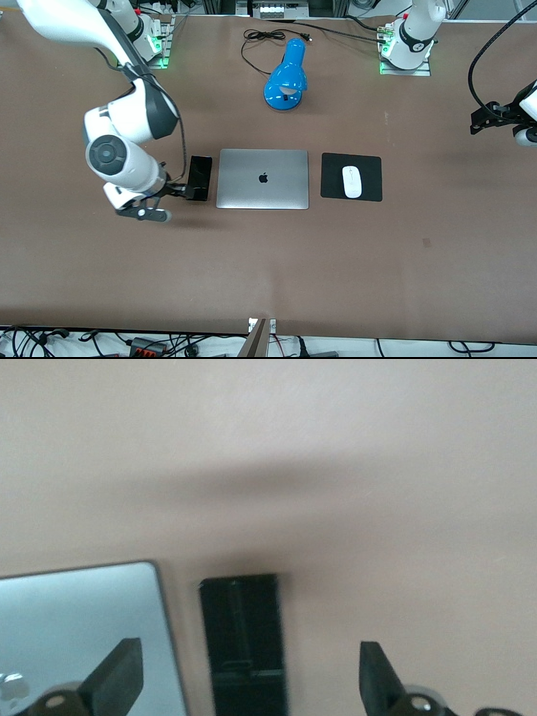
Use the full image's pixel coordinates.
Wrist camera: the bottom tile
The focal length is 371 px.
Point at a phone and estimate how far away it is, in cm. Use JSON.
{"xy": [245, 651], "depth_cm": 33.8}
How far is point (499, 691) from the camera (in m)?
0.36
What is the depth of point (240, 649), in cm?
33.7
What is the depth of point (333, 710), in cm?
36.0
